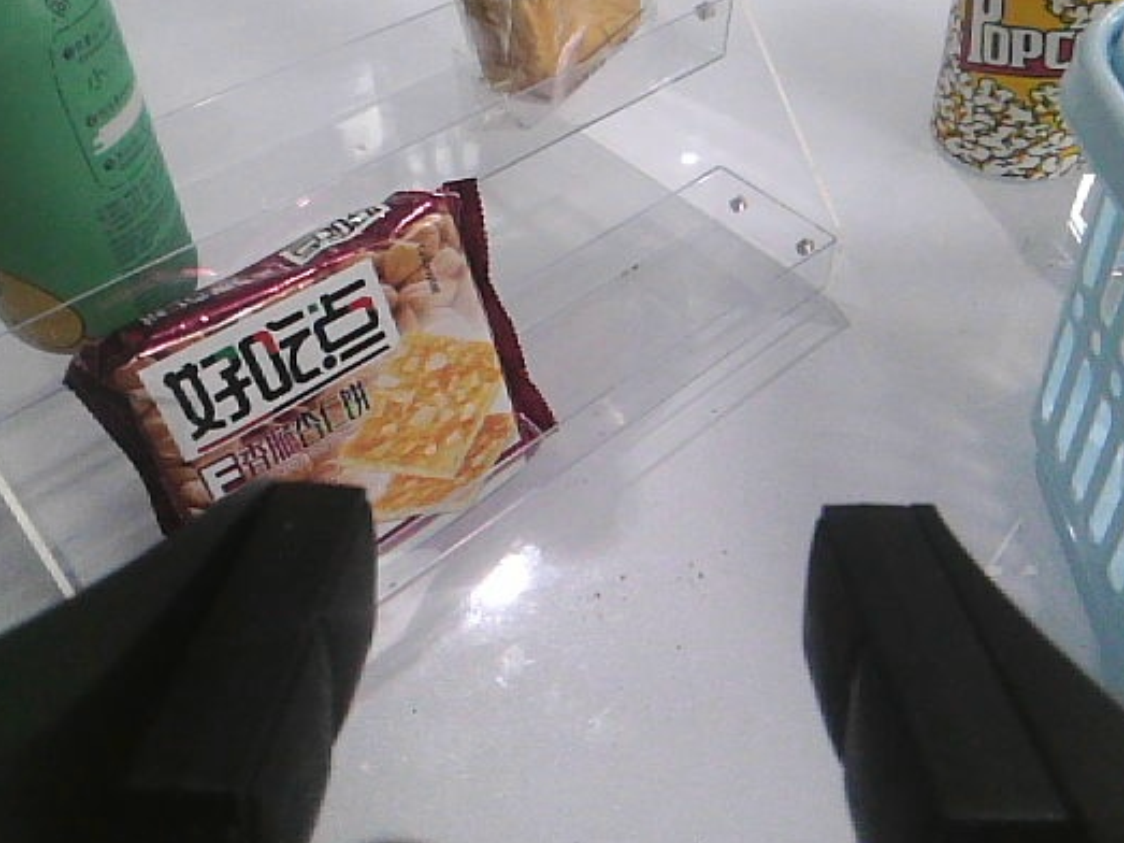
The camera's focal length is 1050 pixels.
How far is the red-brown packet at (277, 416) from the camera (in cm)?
36.1
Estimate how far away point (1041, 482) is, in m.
0.436
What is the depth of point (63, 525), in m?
0.422
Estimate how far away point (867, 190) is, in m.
0.574
